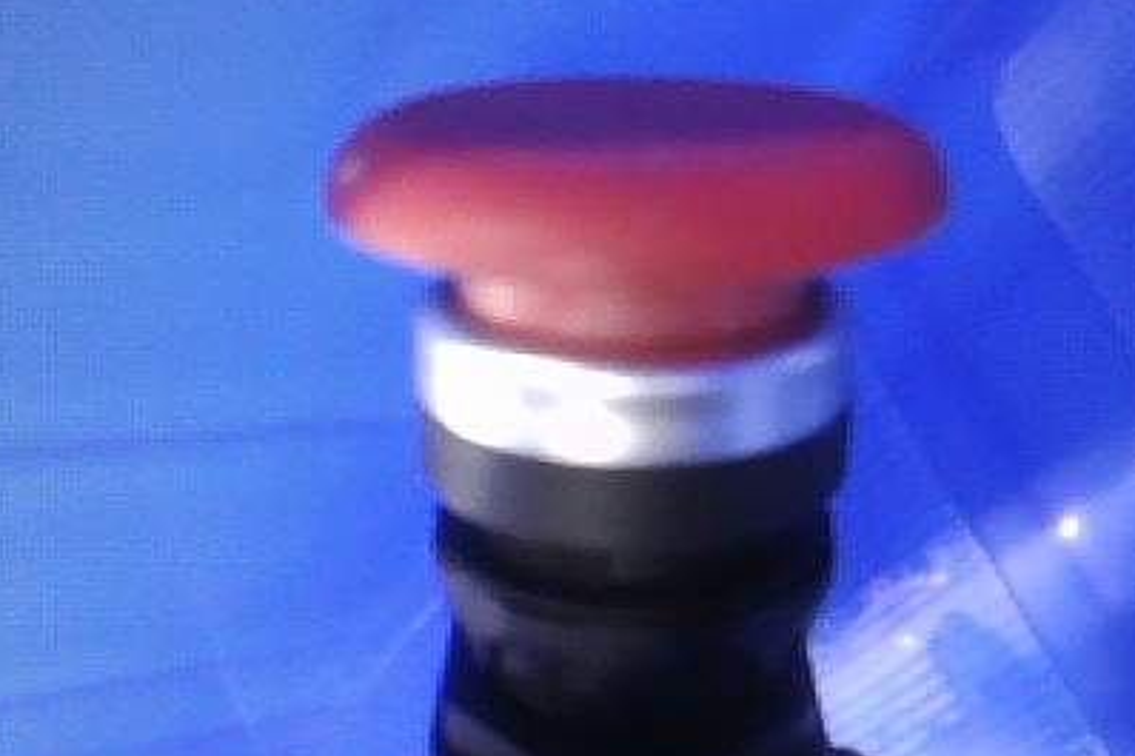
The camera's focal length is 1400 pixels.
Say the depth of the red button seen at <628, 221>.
3.0 in
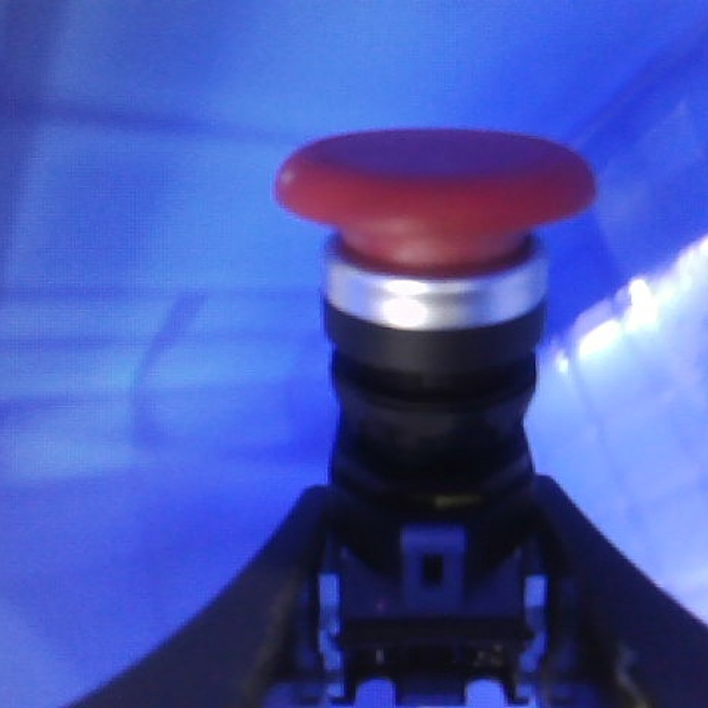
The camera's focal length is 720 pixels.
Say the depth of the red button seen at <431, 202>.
3.0 in
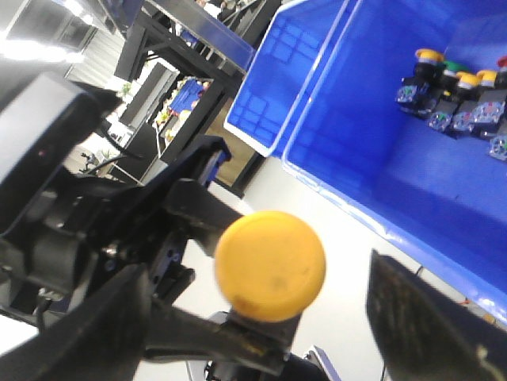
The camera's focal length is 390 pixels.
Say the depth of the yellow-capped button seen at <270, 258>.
5.2 in
